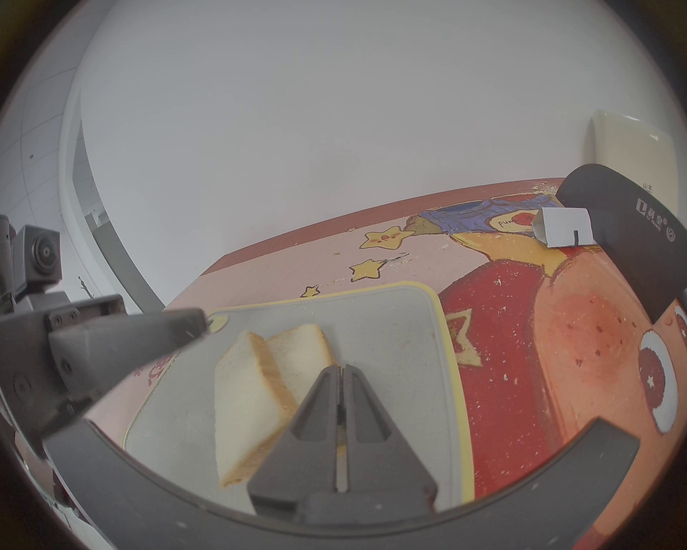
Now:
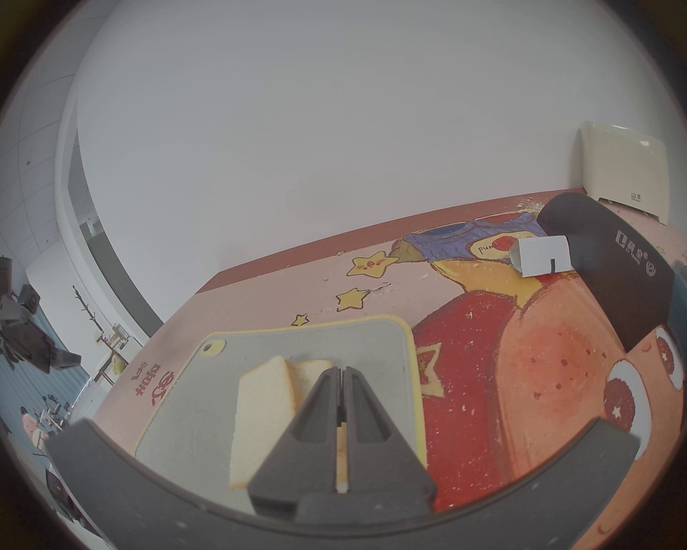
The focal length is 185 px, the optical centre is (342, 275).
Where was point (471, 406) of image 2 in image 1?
[513, 375]
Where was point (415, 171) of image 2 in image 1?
[429, 149]
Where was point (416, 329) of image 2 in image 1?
[442, 295]
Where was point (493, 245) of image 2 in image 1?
[512, 220]
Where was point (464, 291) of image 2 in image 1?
[489, 260]
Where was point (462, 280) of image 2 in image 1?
[485, 250]
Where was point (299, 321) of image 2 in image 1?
[309, 292]
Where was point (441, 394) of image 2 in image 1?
[478, 363]
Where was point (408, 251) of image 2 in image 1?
[424, 225]
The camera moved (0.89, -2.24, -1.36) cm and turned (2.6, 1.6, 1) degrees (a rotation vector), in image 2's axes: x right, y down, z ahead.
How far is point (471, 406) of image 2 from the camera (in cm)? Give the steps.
In image 1: (513, 375)
Lens distortion: too large to triangulate
Depth ≈ 7.2 cm
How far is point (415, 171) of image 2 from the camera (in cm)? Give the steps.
In image 1: (429, 149)
Lens distortion: too large to triangulate
Depth ≈ 29.2 cm
